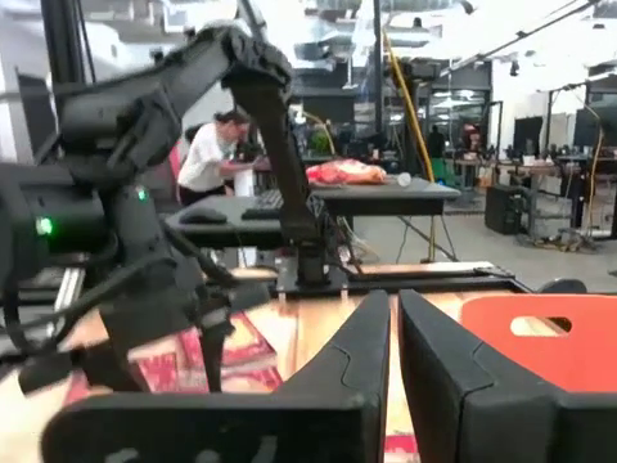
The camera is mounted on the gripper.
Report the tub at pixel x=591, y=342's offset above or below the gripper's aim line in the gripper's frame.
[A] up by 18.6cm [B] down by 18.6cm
B
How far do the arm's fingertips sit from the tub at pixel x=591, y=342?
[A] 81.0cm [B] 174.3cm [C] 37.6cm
C
